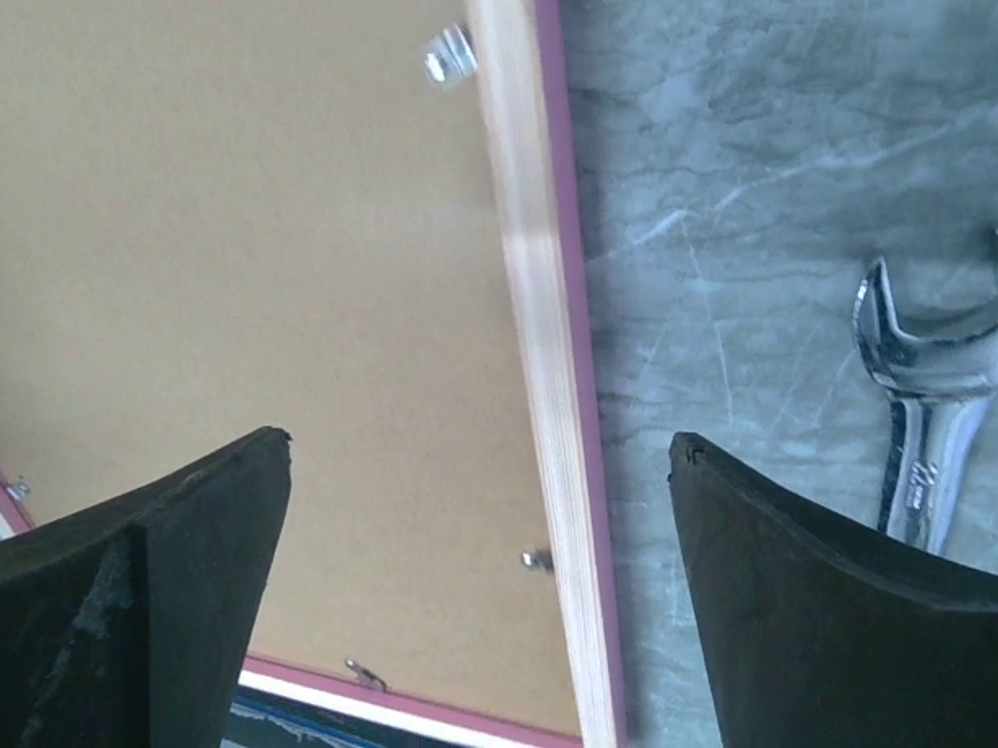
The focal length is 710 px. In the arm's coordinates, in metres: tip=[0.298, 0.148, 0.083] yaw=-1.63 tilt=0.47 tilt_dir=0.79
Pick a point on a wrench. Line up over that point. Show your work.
Wrench: pixel (919, 441)
Spot straight below the gripper: (563, 307)
Offset right in the image ≈ 0.099 m
Offset up in the image ≈ -0.023 m
Image right, in the arm's axes = (cos(yaw), sin(yaw)) = (cos(-1.63), sin(-1.63)) = (-0.059, -0.998)
Image up, in the arm's axes = (-sin(yaw), cos(yaw)) = (0.998, -0.059)
Move = offset right × image right + offset up × image up = 0.099 × (-0.059, -0.998) + (-0.023) × (0.998, -0.059) = (-0.029, -0.097) m
Target = tip + move = (0.298, 0.148) + (-0.029, -0.097) = (0.269, 0.051) m
Length of the move = √((-0.029)² + (-0.097)²) = 0.101 m
Lined up already (within 0.02 m)? 0.101 ≥ 0.02, so no
